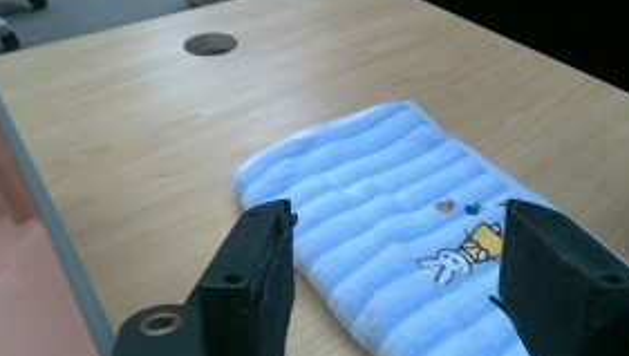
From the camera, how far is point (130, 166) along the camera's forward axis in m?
0.333

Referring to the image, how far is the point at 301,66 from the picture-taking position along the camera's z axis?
44.0 centimetres

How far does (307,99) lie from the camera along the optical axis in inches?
15.63

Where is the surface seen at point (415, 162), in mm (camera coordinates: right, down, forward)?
(65, -10, 309)

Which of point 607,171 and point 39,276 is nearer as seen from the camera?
point 39,276

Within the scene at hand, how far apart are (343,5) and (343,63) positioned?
13.2cm

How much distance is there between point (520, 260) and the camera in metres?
0.090

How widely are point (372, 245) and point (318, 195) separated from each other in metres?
0.048

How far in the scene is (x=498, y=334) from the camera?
0.704 feet

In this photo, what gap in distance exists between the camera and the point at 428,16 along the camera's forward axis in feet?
1.721

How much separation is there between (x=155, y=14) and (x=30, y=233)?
1.791 meters

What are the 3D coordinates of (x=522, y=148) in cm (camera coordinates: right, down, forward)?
(15.2, -2.1, 34.6)

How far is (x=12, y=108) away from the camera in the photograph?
38.8cm

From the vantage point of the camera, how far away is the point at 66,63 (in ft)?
1.452

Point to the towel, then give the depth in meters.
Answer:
[408, 267], 0.237 meters

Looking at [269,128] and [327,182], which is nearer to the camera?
[327,182]

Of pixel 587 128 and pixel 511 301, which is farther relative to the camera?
pixel 587 128

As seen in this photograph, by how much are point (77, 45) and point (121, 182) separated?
0.697ft
